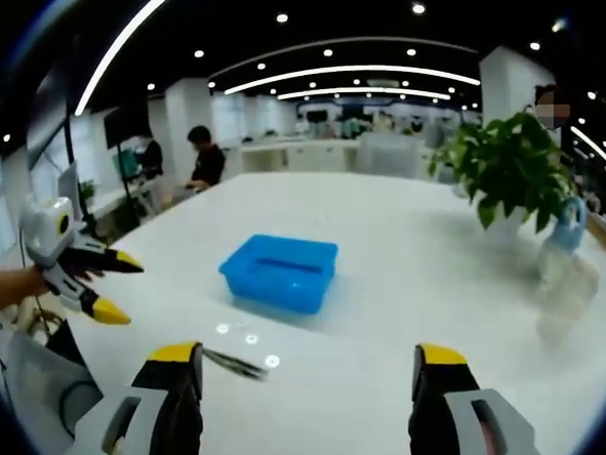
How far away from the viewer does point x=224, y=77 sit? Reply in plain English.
Around 12.1 ft.
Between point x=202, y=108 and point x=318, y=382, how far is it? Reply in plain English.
Estimated: 13.7 ft.
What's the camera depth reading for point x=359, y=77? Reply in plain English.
13.2 ft, roughly.
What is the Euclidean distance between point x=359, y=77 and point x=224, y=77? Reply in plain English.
Somewhere around 9.9 ft.
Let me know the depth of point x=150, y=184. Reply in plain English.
Estimated at 6.2 ft.
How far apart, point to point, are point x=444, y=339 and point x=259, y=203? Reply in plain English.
I'd say 2.2 ft.
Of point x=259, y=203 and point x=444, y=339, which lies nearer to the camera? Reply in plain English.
Pretty sure it's point x=444, y=339.
